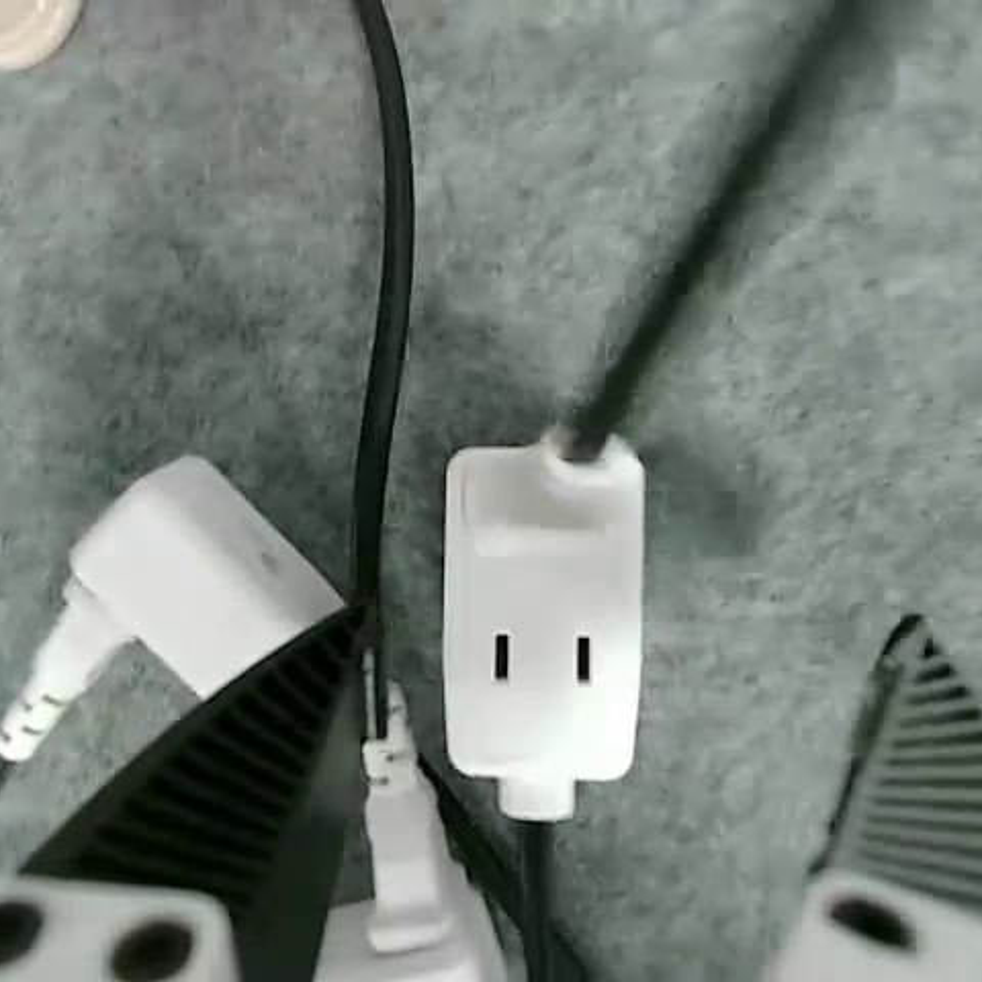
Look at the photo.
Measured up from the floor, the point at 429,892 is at 2.7 cm.
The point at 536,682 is 3.1 cm above the floor.
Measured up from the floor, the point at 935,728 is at 4.7 cm.
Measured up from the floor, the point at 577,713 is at 3.0 cm.
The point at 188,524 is 3.4 cm above the floor.
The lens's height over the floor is 15.2 cm.
